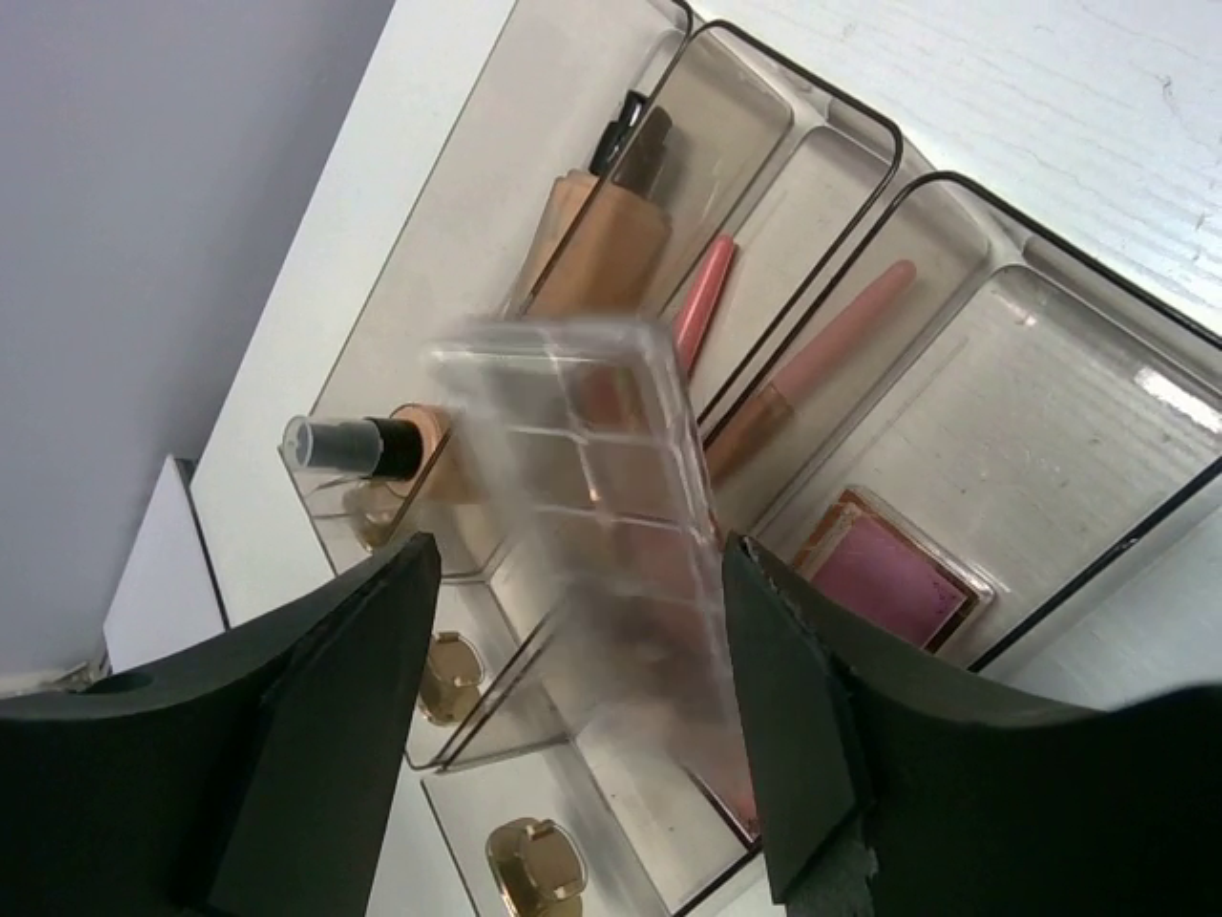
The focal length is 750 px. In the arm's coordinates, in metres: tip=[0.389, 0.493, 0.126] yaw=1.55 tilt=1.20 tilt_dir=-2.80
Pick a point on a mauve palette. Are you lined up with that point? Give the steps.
Mauve palette: pixel (863, 558)
Spot straight below the gripper: (816, 569)
Gap right in the picture ≈ 0.017 m
Gap up in the picture ≈ 0.002 m
Picture right, in the arm's axes = (cos(yaw), sin(yaw)) = (cos(1.55), sin(1.55)) = (0.021, 1.000)
Picture up, in the arm's axes = (-sin(yaw), cos(yaw)) = (-1.000, 0.021)
Move = gap right × picture right + gap up × picture up = 0.017 × (0.021, 1.000) + 0.002 × (-1.000, 0.021) = (-0.002, 0.017) m
New position = tip + move = (0.389, 0.493) + (-0.002, 0.017) = (0.387, 0.510) m
Distance to move = √((-0.002)² + 0.017²) = 0.017 m
Lined up (within 0.02 m)? 0.017 < 0.02, so yes
